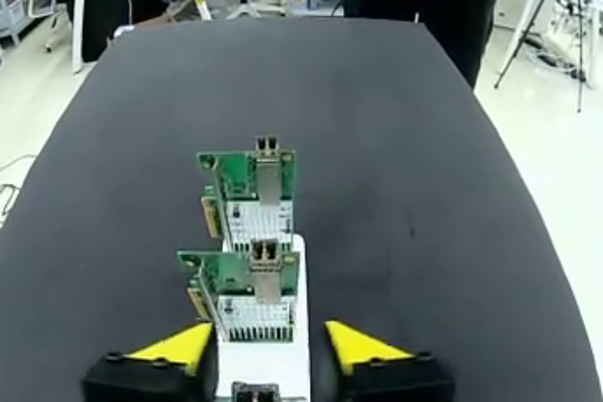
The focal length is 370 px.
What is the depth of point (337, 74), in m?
0.561
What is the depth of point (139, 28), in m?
0.724
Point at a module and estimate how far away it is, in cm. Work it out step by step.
Location: (251, 195)
Edges: (201, 197), (296, 190)
Apparent span = sqrt((296 - 201)^2 + (197 - 190)^2) = 95 px
Actual span: about 6.8 cm
Depth = focal length * actual span / apparent span = 370 * 6.8 / 95 = 26.5 cm
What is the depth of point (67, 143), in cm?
48.2
